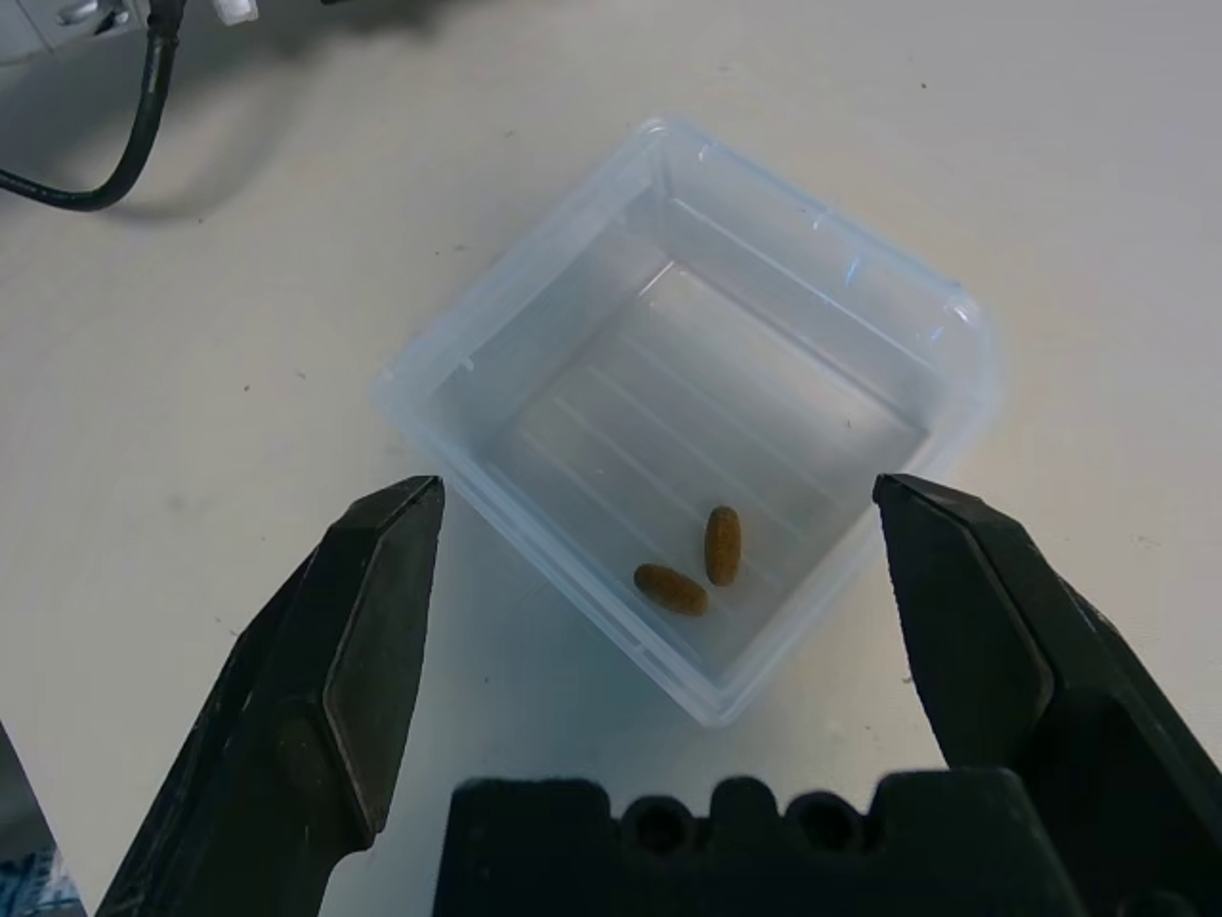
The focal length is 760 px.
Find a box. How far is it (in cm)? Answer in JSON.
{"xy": [697, 413], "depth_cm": 19.6}
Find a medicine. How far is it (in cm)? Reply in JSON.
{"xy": [724, 547], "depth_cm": 17.5}
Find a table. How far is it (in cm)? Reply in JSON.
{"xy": [230, 287], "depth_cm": 23.9}
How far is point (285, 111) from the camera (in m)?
0.27
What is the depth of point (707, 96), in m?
0.24
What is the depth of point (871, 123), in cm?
22.6
